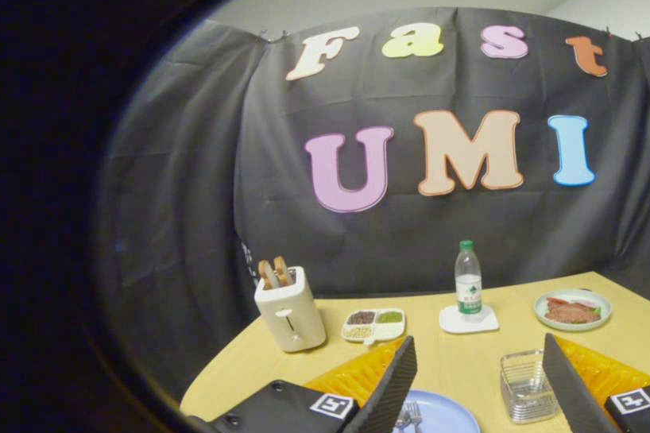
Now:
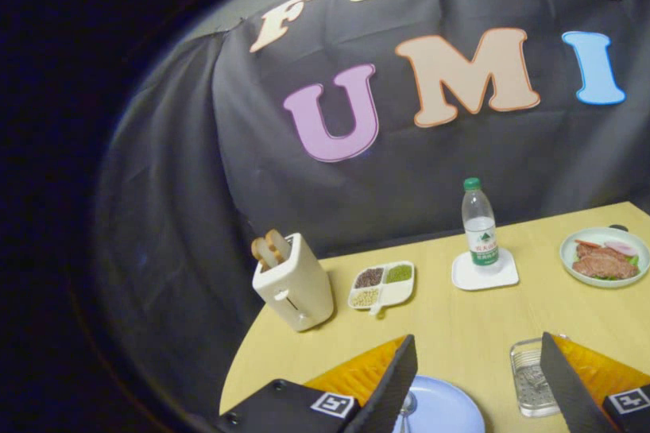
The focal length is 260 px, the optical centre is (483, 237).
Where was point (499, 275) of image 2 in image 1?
[482, 322]
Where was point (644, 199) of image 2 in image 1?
[606, 269]
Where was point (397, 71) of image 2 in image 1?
[411, 140]
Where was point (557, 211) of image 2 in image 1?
[529, 279]
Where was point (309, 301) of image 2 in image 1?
[306, 325]
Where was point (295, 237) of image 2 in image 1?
[297, 269]
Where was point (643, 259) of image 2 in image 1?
[605, 309]
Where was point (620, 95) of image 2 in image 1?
[591, 176]
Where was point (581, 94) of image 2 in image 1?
[557, 175]
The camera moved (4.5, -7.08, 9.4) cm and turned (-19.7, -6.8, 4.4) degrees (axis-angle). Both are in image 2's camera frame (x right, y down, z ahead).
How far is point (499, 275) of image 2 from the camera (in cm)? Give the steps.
Match in image 1: (482, 322)
Lens distortion: too large to triangulate
Depth ~ 54.0 cm
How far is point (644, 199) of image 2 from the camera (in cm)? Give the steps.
Match in image 1: (606, 269)
Lens distortion: too large to triangulate
Depth ~ 76.0 cm
